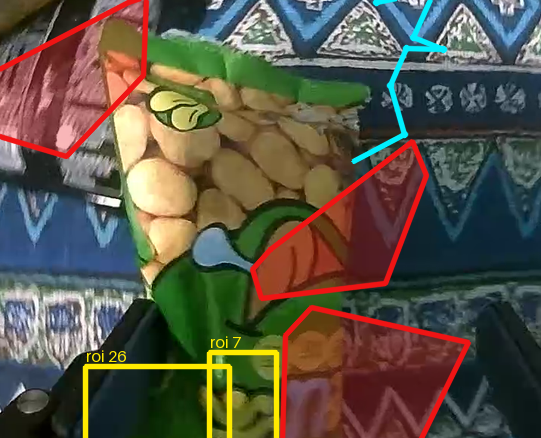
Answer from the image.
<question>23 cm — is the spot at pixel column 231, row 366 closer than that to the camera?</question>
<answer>Yes</answer>
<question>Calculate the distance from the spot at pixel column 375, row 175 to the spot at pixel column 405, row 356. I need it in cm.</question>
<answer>5.8</answer>
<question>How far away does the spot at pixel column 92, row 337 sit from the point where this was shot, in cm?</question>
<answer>14.0</answer>
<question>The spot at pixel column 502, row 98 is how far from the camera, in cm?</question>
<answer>13.6</answer>
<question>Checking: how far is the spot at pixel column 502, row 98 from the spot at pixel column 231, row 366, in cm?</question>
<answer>11.7</answer>
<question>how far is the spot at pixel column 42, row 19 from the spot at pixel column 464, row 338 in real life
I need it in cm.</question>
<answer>18.1</answer>
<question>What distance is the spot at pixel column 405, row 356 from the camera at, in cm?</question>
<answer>13.8</answer>
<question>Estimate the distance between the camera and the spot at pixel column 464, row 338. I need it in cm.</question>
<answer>13.7</answer>
